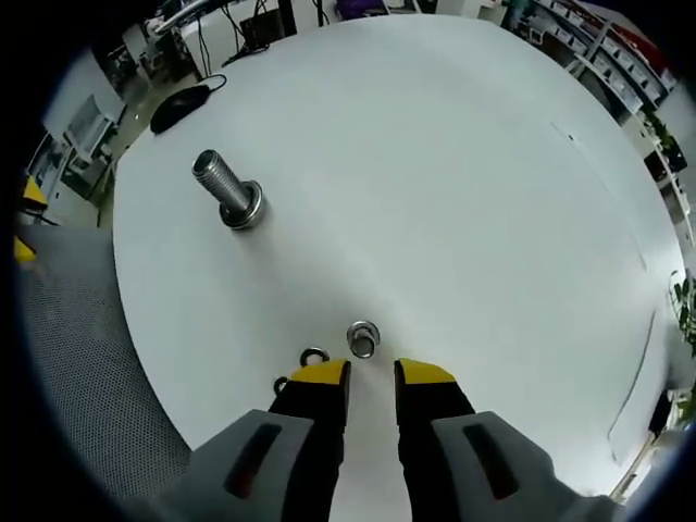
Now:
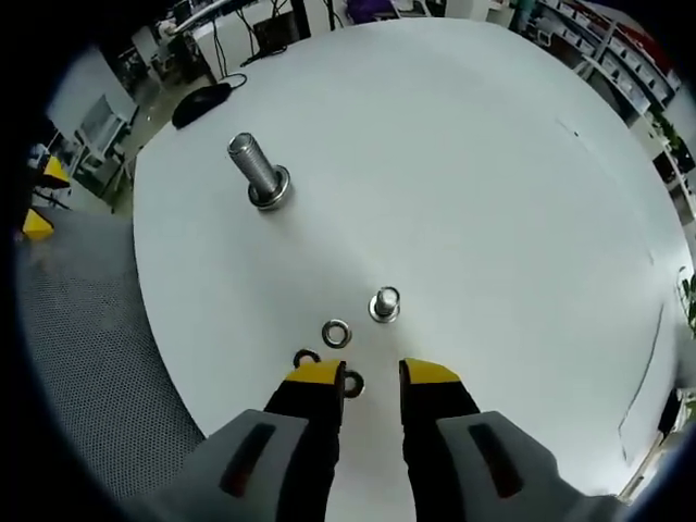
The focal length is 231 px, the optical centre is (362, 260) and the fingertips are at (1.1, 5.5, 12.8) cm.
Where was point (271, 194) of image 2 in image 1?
[244, 212]
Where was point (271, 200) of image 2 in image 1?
[244, 219]
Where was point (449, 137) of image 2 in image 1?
[440, 141]
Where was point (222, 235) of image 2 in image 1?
[197, 255]
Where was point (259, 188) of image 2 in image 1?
[230, 207]
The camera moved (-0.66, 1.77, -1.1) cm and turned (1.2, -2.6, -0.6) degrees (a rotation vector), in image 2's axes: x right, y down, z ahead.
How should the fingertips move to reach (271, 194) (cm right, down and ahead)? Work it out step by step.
In image 1: (244, 212)
Lens distortion: large, but it has little effect on this depth
Without the rotation = (244, 212) rotated by (-1.2, 2.6, 0.6) degrees = (258, 217)
Parallax in y = 217 − 194 = 23 px
Pixels from centre = 217 − 260 = -43 px
Depth = (focal length × move down − pixels from centre × move ahead) ÷ parallax = (231 × 1.77 − (-43) × (-1.1)) ÷ 23 = (408.87 − 47.3) ÷ 23 = 361.57 ÷ 23 = 15.7 cm
Right of the camera ≈ -6.8 cm
Down from the camera ≈ -4.9 cm
From the fingertips = (right, down, depth) − fingertips = (-6.8, -4.9, 15.7) − (1.1, 5.5, 12.8) = (-7.9, -10.4, 2.9) cm
Would closing now pinch that exact spot? no
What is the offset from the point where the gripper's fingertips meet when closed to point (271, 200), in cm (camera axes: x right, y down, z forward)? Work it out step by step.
In image 1: (244, 219)
Lens distortion: small
Without the rotation = (244, 219) rotated by (-1.2, 2.6, 0.6) degrees = (258, 224)
Parallax in y = 224 − 200 = 24 px
Pixels from centre = 224 − 260 = -36 px
Depth = (focal length × move down − pixels from centre × move ahead) ÷ parallax = (231 × 1.77 − (-36) × (-1.1)) ÷ 24 = (408.87 − 39.6) ÷ 24 = 369.27 ÷ 24 = 15.4 cm
Right of the camera ≈ -6.6 cm
Down from the camera ≈ -4.3 cm
From the fingertips = (right, down, depth) − fingertips = (-6.6, -4.3, 15.4) − (1.1, 5.5, 12.8) = (-7.7, -9.8, 2.6) cm
Would closing now pinch that exact spot? no
